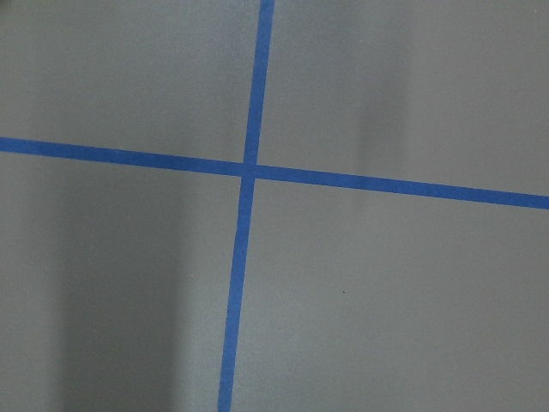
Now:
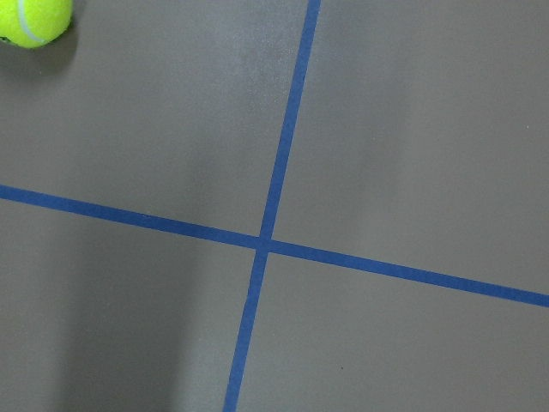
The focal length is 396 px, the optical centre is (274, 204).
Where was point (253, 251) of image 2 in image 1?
[238, 178]
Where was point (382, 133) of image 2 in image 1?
[369, 34]
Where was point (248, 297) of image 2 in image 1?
[238, 228]
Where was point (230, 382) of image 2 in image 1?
[228, 315]
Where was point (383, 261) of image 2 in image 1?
[379, 177]
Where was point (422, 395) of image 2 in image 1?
[430, 312]
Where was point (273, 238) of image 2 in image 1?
[258, 163]
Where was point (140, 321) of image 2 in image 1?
[127, 262]
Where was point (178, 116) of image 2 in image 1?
[140, 36]
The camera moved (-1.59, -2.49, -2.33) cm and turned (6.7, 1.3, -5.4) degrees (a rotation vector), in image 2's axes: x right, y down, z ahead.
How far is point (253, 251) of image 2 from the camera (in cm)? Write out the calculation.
Same point in image 1: (238, 178)
Lens distortion: small
Corrected for the turn = (238, 178) rotated by (-6.7, -1.3, 5.4) degrees = (229, 221)
Shift in y = 221 - 251 = -30 px
Pixels from centre = 221 - 204 = 17 px
Depth = (focal length · move down - pixels from centre · move ahead) / shift = (396 · (-2.49) - 17 · (-2.33)) / (-30) = (-986.04 - (-39.61)) / (-30) = -946.43 / (-30) = 31.5 cm
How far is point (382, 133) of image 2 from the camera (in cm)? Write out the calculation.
Same point in image 1: (369, 34)
Lens distortion: small
Corrected for the turn = (369, 34) rotated by (-6.7, -1.3, 5.4) degrees = (369, 96)
Shift in y = 96 - 133 = -37 px
Pixels from centre = 96 - 204 = -108 px
Depth = (focal length · move down - pixels from centre · move ahead) / shift = (396 · (-2.49) - (-108) · (-2.33)) / (-37) = (-986.04 - 251.64) / (-37) = -1237.68 / (-37) = 33.5 cm
